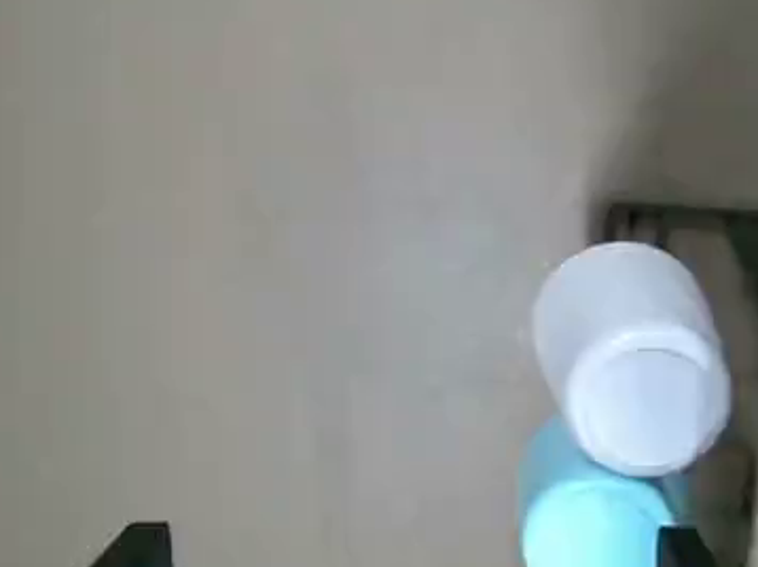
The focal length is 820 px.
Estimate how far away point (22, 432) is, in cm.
52.6
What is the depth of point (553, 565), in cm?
29.9
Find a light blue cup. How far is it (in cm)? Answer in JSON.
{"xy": [593, 521], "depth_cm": 29.2}
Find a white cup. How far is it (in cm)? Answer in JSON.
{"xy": [625, 337], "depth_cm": 26.5}
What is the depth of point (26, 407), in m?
0.521
